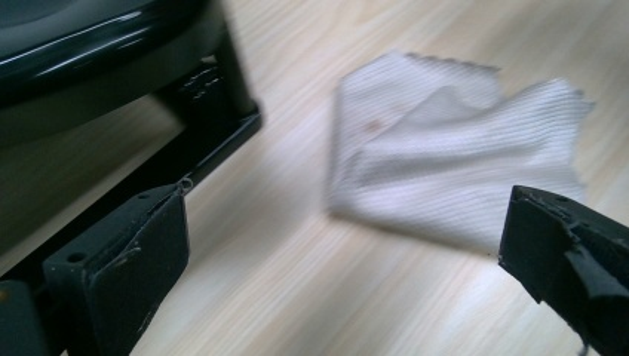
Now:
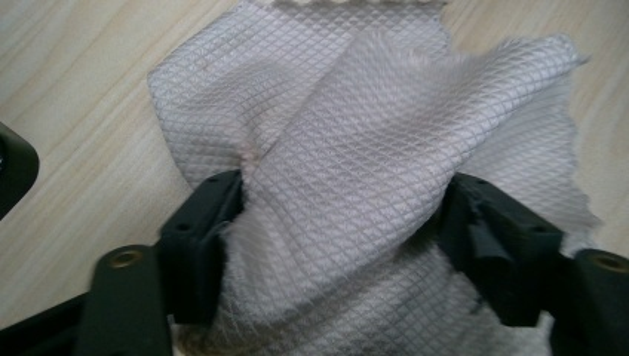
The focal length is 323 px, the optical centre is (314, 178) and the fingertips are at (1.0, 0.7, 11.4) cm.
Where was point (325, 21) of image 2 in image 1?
[430, 68]
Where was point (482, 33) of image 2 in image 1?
[517, 87]
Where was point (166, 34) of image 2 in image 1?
[338, 58]
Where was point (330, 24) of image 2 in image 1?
[433, 70]
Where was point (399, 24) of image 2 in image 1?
[473, 75]
